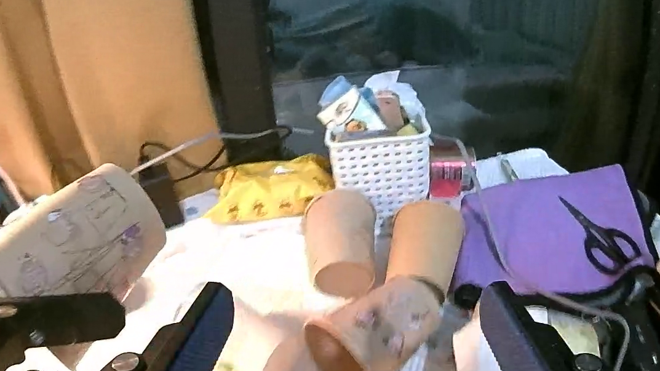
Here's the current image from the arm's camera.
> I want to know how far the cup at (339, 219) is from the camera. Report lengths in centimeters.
Approximately 34.2 centimeters.
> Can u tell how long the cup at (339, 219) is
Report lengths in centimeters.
Approximately 10.2 centimeters.
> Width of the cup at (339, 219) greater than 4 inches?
No.
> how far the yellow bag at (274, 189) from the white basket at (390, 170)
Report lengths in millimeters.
Approximately 125 millimeters.
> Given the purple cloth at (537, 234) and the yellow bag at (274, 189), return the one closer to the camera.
The purple cloth.
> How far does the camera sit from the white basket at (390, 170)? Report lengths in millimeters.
Approximately 366 millimeters.
